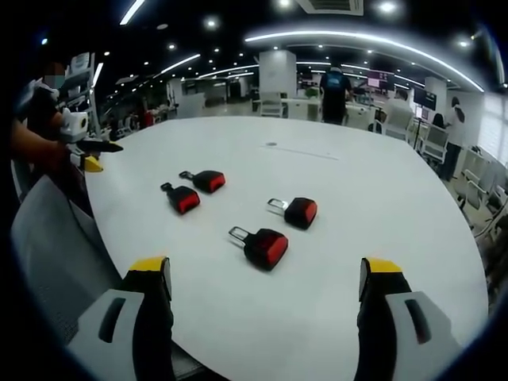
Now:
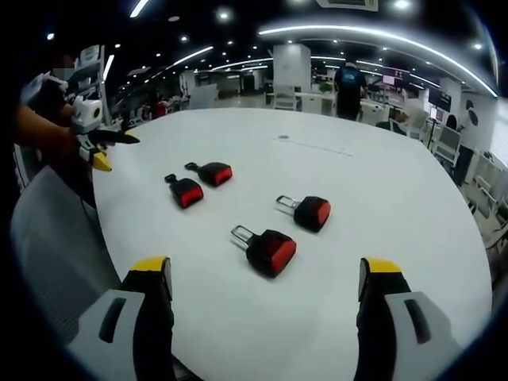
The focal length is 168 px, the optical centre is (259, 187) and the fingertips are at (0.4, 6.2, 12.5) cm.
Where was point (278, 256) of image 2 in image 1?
[272, 251]
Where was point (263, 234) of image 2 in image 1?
[257, 233]
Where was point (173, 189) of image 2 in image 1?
[170, 196]
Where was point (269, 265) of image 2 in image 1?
[265, 259]
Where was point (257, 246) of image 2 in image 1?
[253, 243]
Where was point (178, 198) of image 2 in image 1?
[175, 204]
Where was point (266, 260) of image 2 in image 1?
[263, 255]
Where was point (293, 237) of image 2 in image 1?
[285, 234]
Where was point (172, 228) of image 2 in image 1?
[171, 233]
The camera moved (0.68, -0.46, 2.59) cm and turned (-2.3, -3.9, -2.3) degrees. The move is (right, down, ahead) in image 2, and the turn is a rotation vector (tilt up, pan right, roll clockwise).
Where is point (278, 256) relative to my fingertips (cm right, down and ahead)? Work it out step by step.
Same point in image 1: (272, 251)
Lens distortion: too large to triangulate
Depth by eye ≈ 17.7 cm
Right of the camera ≈ 2.1 cm
Down from the camera ≈ 7.9 cm
From the fingertips = (right, down, depth) − fingertips = (2.1, 7.9, 17.7) − (0.4, 6.2, 12.5) = (1.7, 1.7, 5.2) cm
Would the fingertips close on that exact spot? no
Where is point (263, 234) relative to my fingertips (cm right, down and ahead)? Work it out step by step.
Same point in image 1: (257, 233)
Lens distortion: small
With the camera's turn undone = (257, 233) rotated by (2.3, 3.9, 2.3) degrees = (267, 226)
Shift in y = 226 − 234 = -8 px, too small to triangulate
Depth by eye ≈ 20.6 cm
Right of the camera ≈ 0.5 cm
Down from the camera ≈ 6.0 cm
From the fingertips = (right, down, depth) − fingertips = (0.5, 6.0, 20.6) − (0.4, 6.2, 12.5) = (0.1, -0.2, 8.1) cm
Would the fingertips close on that exact spot? no
